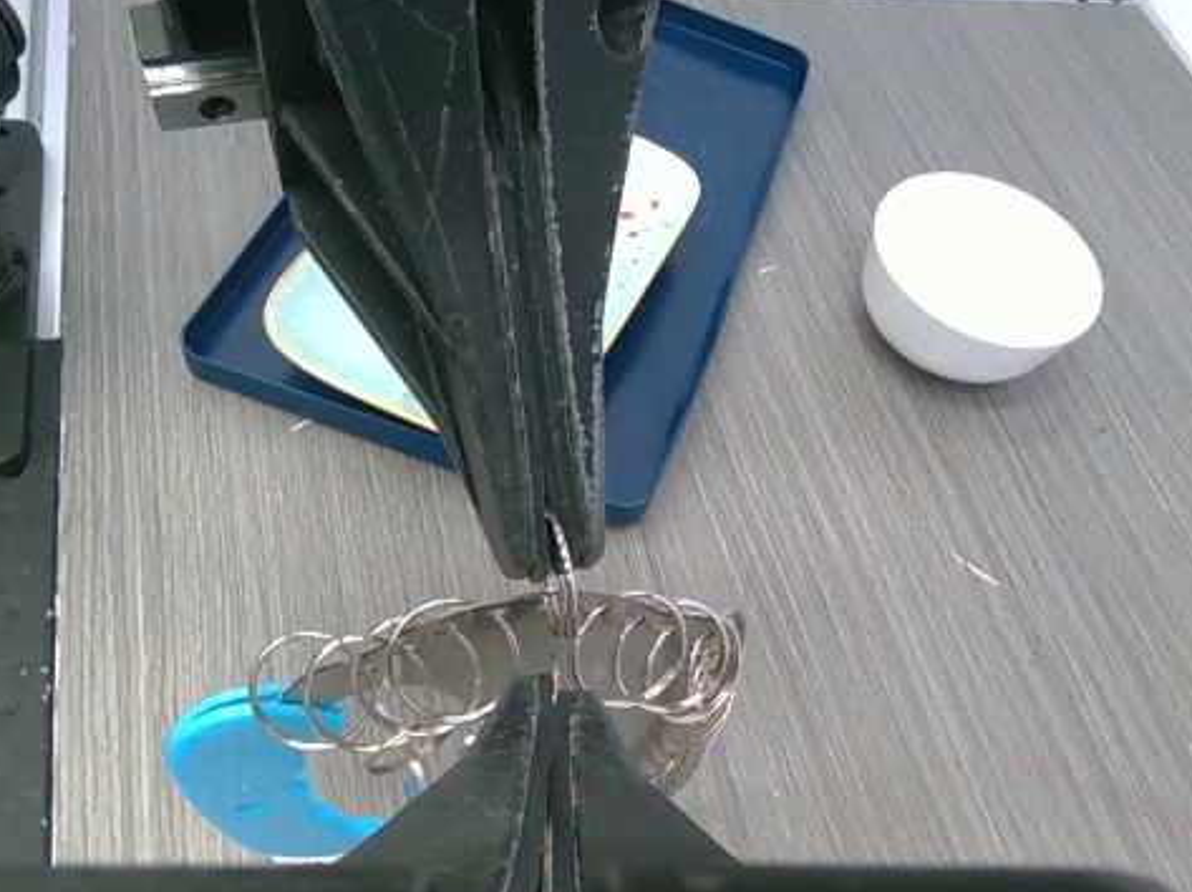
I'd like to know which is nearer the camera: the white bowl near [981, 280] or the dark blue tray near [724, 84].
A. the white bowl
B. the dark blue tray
A. the white bowl
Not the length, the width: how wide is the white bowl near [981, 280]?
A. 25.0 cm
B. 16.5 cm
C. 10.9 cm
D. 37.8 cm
C. 10.9 cm
